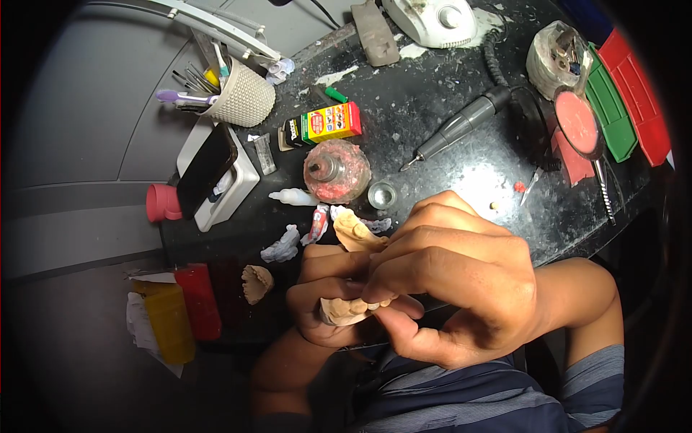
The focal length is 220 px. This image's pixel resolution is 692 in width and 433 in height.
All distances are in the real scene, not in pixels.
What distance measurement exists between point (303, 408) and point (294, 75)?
0.54 meters

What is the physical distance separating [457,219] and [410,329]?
0.234 feet

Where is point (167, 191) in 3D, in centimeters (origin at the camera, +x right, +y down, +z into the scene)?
(-36.5, -7.8, 35.2)

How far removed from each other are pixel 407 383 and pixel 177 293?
1.397ft

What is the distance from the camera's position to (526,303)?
0.07 meters

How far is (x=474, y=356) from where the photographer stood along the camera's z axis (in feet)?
0.32

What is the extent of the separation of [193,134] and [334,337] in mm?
413

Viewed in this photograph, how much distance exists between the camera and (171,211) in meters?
0.35

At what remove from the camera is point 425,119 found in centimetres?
24.0

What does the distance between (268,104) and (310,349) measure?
360mm

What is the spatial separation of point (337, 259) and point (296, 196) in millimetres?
132

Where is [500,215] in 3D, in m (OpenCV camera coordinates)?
(0.190, -0.015, 0.217)

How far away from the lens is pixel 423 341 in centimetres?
11.5

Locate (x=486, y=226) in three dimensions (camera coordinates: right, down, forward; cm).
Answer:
(8.2, -0.1, 10.7)

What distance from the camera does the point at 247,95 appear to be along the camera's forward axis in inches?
9.98

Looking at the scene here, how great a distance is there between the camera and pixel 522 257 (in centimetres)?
8.0

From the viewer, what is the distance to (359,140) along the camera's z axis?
0.901 ft

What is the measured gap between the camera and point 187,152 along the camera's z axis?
0.34 meters
